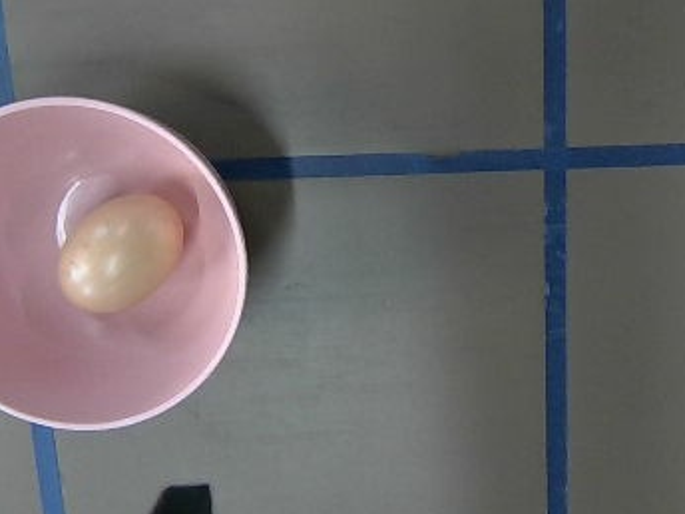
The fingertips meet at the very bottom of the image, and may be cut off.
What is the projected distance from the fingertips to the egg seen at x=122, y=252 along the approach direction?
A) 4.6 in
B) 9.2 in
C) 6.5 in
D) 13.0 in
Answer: B) 9.2 in
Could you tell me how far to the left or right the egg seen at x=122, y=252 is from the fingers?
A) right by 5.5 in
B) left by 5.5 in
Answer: B) left by 5.5 in
